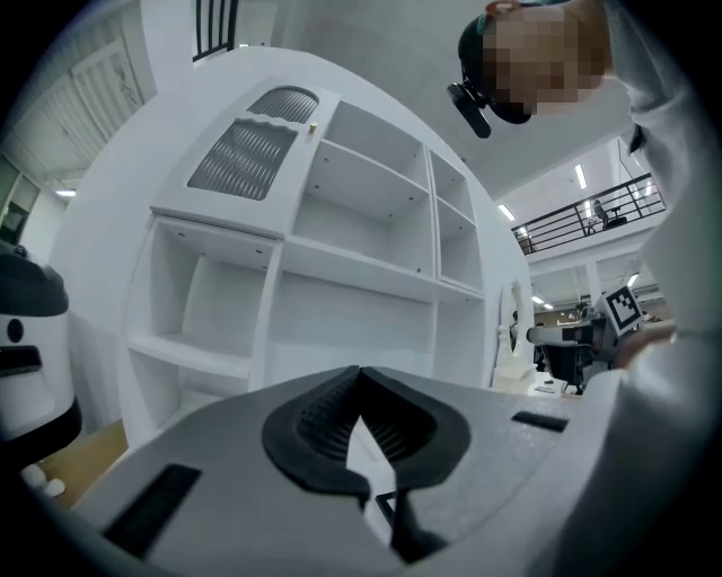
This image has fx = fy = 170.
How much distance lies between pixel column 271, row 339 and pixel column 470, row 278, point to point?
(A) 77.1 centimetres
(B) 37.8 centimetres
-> (A) 77.1 centimetres
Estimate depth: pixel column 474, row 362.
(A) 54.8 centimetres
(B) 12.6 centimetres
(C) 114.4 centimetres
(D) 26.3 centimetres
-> (A) 54.8 centimetres
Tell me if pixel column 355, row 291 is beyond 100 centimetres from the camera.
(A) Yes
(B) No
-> (B) No
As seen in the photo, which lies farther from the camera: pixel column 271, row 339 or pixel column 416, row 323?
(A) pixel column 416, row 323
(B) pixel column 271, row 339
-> (A) pixel column 416, row 323
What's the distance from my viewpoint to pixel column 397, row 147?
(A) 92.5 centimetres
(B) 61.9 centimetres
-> (B) 61.9 centimetres
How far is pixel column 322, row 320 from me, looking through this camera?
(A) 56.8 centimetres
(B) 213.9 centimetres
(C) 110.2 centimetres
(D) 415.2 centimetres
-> (A) 56.8 centimetres
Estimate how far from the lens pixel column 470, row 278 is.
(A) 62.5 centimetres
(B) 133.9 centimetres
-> (A) 62.5 centimetres
